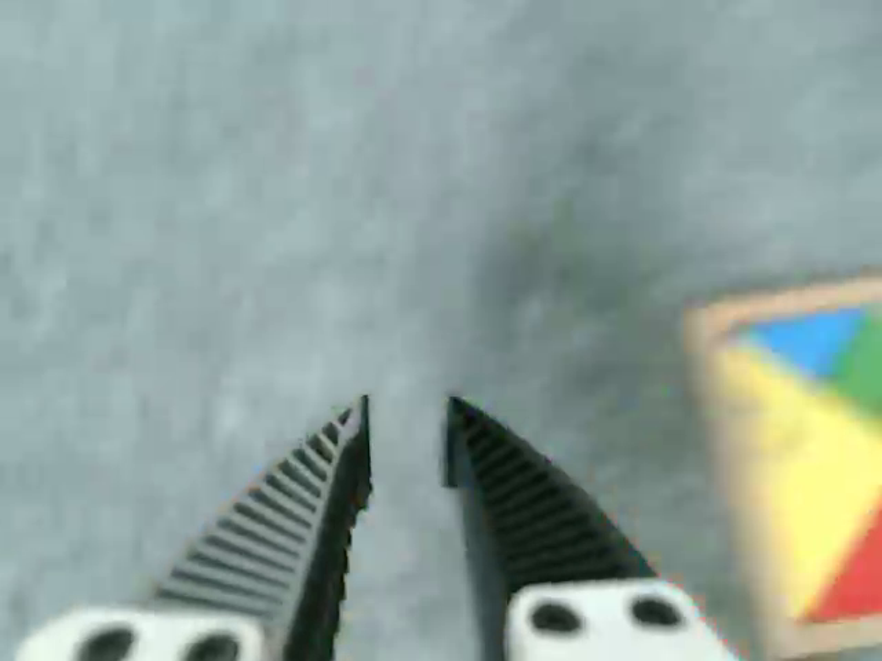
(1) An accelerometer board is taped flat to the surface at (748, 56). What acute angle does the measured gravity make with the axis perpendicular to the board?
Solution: 0 degrees
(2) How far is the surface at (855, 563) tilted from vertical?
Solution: 89 degrees
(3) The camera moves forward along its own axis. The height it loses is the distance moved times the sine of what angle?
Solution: 84 degrees
